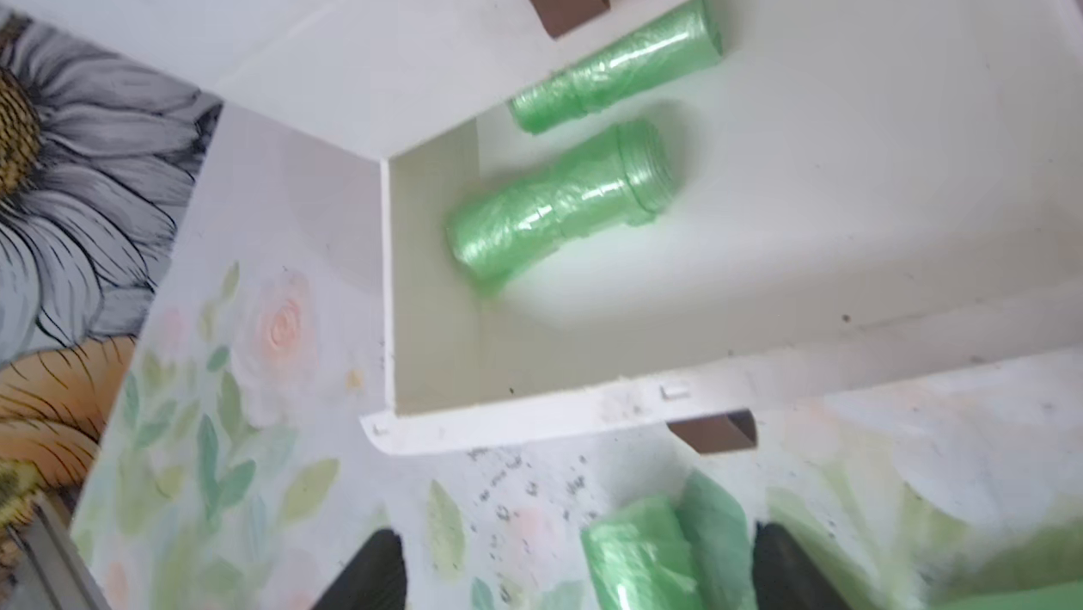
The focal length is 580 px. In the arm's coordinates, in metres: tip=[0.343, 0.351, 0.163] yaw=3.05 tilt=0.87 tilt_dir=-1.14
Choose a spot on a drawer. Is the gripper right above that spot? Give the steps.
Drawer: at (838, 360)
Where the gripper would land: (780, 456)
Gap right in the image ≈ 0.033 m
Gap up in the image ≈ 0.030 m
Image right, in the arm's axes = (cos(yaw), sin(yaw)) = (cos(3.05), sin(3.05)) = (-0.996, 0.091)
Image up, in the arm's axes = (-sin(yaw), cos(yaw)) = (-0.091, -0.996)
Move = gap right · image right + gap up · image up = 0.033 · (-0.996, 0.091) + 0.030 · (-0.091, -0.996) = (-0.036, -0.027) m
Goal = tip + move = (0.343, 0.351) + (-0.036, -0.027) = (0.307, 0.324) m
Length of the move = √((-0.036)² + (-0.027)²) = 0.045 m
Lined up (within 0.02 m)? 0.045 ≥ 0.02, so no
